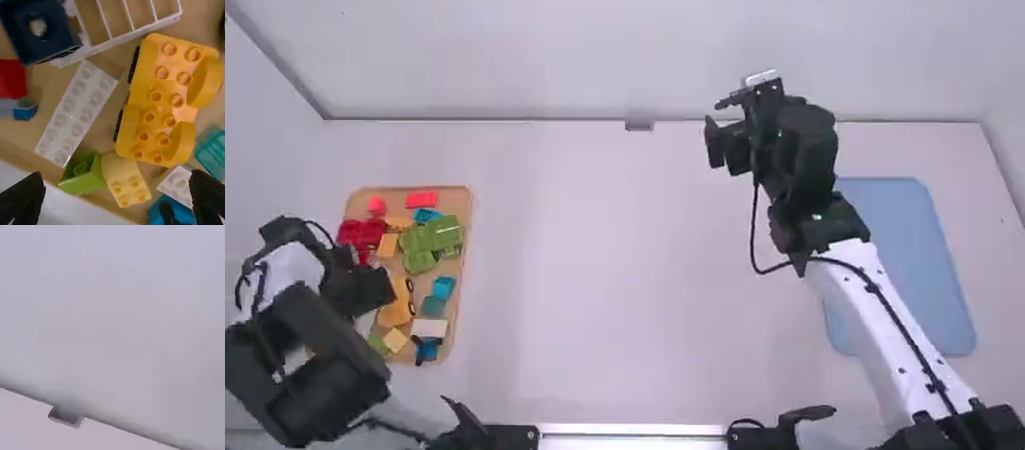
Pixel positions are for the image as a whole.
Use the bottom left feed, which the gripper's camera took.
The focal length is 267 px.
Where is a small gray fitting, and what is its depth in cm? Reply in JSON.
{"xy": [65, 418], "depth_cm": 53.5}
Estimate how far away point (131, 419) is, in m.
0.532
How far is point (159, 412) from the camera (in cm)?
49.8
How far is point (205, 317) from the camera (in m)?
0.368
